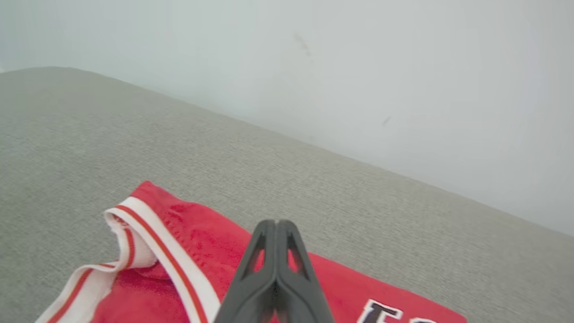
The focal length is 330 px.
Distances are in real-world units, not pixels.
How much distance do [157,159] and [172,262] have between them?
0.170 m

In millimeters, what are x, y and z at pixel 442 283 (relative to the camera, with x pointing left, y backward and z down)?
(-110, -228, 87)

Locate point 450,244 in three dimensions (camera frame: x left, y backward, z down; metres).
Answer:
(-0.133, -0.263, 0.068)

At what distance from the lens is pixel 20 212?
253mm

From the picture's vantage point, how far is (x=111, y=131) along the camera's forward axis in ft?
1.197

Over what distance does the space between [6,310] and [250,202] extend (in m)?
0.178

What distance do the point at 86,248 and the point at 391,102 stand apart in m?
0.440

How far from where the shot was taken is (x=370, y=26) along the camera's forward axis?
47.1cm

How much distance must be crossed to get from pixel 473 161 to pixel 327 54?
272 millimetres

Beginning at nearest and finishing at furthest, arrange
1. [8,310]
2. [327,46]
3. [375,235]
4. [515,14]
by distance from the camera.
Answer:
[8,310] < [375,235] < [515,14] < [327,46]

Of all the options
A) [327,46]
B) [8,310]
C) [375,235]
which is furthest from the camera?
[327,46]

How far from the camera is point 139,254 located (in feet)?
0.585

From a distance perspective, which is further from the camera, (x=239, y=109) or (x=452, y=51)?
(x=239, y=109)

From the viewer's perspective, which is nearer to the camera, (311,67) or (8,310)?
(8,310)

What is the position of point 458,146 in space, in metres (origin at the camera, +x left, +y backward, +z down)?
(-0.254, -0.489, -0.021)

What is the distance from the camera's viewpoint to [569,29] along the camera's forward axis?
0.372 meters

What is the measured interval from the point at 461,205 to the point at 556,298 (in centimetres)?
10.6

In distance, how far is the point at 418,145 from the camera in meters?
0.517

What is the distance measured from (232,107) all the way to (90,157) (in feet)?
1.180

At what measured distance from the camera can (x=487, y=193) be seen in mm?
500

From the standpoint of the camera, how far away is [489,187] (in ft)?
1.623

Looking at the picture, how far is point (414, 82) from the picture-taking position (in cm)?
47.7
